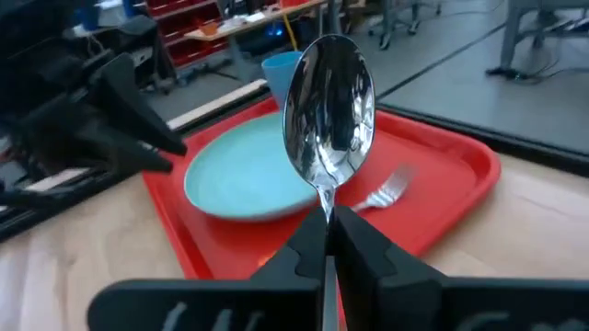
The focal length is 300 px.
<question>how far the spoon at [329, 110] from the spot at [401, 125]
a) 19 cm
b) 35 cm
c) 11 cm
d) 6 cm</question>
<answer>b)</answer>
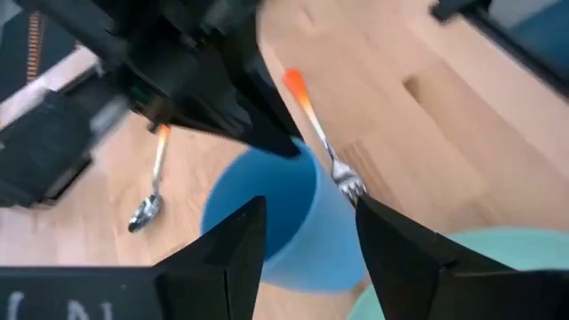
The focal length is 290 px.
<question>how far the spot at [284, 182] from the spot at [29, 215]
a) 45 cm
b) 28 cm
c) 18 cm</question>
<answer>a)</answer>
